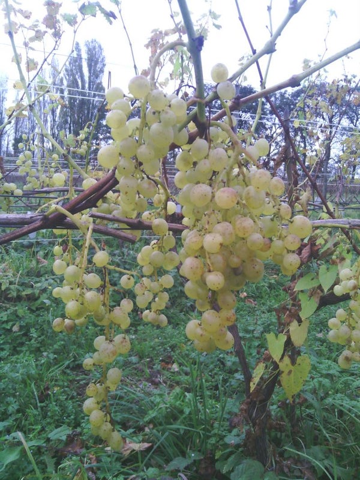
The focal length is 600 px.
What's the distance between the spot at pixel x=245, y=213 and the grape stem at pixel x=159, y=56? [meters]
about 0.183 metres

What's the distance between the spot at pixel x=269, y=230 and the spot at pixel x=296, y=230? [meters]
about 0.032 metres

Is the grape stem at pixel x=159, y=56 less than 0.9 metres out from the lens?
yes

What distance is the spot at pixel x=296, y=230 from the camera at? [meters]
about 0.663 metres

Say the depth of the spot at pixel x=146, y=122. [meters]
about 0.631 metres

